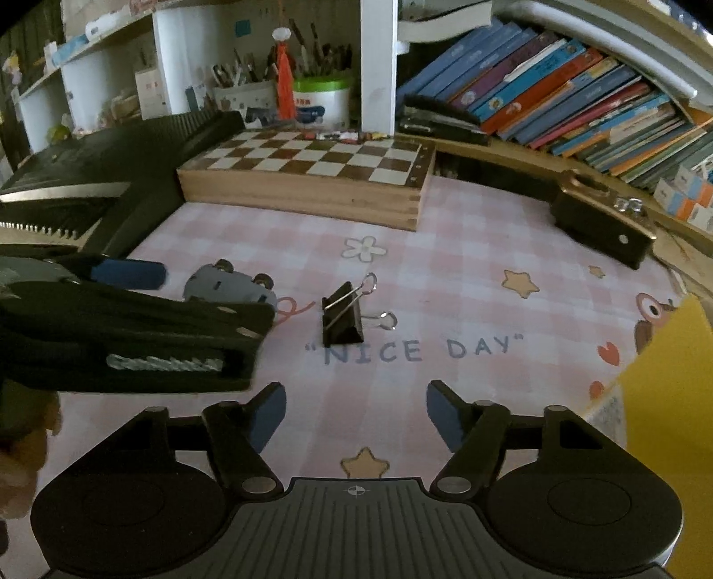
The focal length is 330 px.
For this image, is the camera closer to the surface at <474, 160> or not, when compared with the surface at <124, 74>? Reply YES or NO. YES
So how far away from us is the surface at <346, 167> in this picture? 310 millimeters
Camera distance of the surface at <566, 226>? 320 millimeters
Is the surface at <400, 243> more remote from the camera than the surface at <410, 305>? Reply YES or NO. YES
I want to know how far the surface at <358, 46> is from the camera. 496 millimeters
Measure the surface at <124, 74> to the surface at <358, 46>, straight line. 710 millimeters
